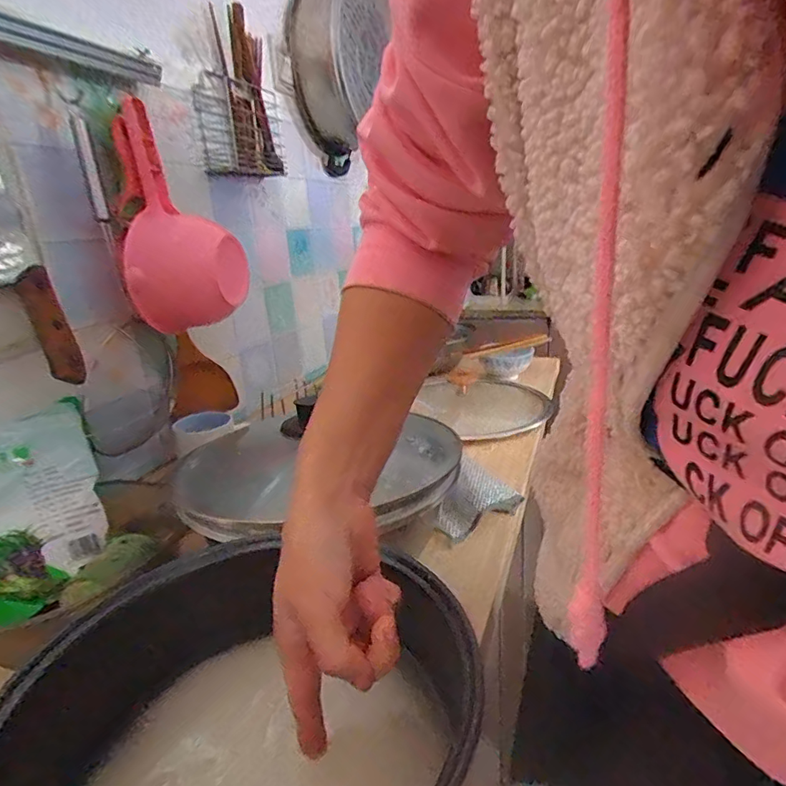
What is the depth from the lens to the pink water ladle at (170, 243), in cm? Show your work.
Opposite edges: (114, 122), (242, 304)
Real size across the line of sight ≈ 27.0 cm
Size in pixels = sqrt((242 - 114)^2 + (304 - 122)^2) = 223 px
Focal length ≈ 490 px
Distance from the camera = focal length * real size / size in pixels = 490 * 27.0 / 223 = 59.3 cm
